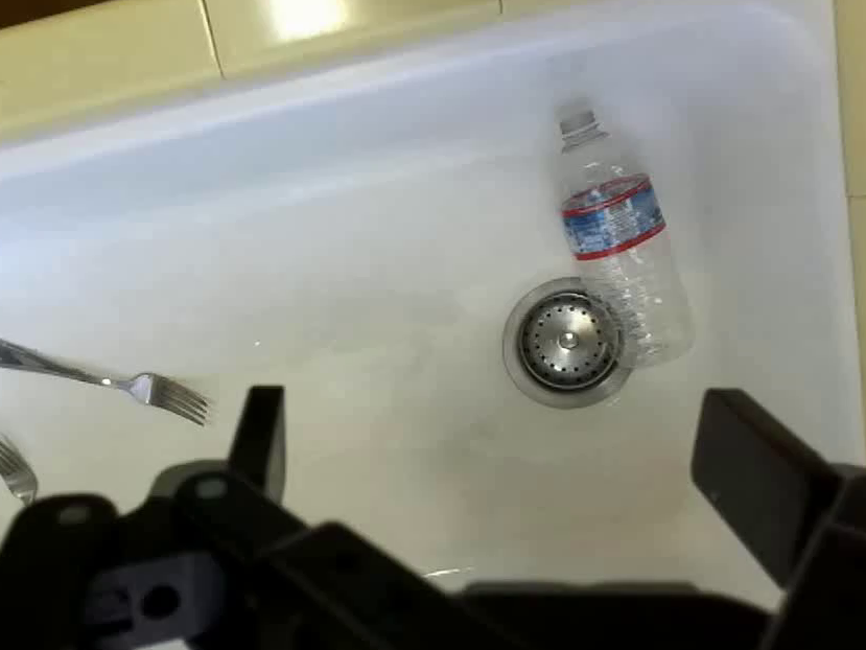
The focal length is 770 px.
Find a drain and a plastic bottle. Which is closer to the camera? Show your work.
Drain: at (561, 329), depth ≈ 63.0 cm
Plastic bottle: at (612, 212), depth ≈ 55.0 cm
Comparison: 55.0 < 63.0
Answer: plastic bottle
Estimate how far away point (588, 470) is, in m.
0.660
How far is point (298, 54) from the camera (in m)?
0.428
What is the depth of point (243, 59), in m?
0.431
